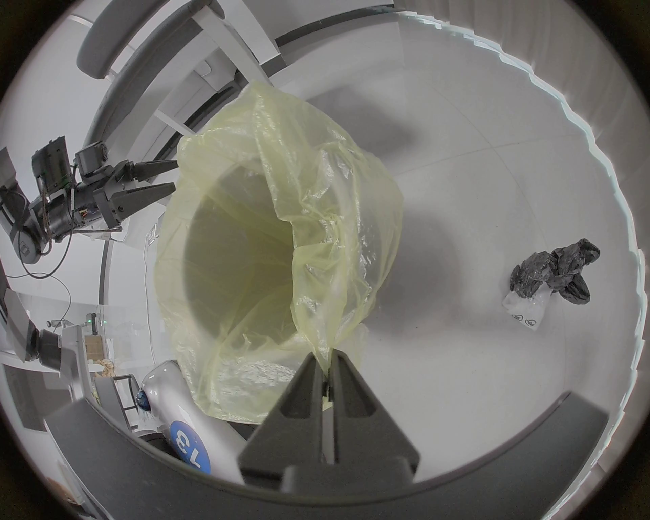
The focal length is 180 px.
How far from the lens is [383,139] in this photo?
0.386 m

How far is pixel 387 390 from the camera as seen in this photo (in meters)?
0.291

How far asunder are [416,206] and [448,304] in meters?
0.206

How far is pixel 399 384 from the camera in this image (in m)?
0.287

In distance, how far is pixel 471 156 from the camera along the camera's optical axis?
11.83 inches

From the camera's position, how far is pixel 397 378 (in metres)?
0.290

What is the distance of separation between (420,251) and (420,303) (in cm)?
10.2

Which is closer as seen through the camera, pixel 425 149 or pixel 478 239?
pixel 478 239

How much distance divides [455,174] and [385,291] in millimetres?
305

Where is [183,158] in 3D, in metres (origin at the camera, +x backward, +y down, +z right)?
(-0.135, -0.105, -0.145)

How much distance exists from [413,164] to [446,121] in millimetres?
194

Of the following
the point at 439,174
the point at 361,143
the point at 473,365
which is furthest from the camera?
the point at 361,143

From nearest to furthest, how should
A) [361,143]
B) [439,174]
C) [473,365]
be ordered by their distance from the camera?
[473,365] → [439,174] → [361,143]

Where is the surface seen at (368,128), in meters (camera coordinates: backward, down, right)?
(-0.407, -0.363, 0.121)

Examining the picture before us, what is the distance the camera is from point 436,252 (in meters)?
0.308

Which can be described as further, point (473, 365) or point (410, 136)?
point (410, 136)

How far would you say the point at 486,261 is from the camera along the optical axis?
267mm

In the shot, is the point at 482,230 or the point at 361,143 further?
the point at 361,143

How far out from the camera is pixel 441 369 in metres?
0.264

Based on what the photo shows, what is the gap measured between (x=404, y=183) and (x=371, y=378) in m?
0.420

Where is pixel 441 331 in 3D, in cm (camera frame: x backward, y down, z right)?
(-27.9, 13.5, 21.9)

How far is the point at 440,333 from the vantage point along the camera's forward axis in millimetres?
280

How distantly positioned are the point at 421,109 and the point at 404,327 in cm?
57.5
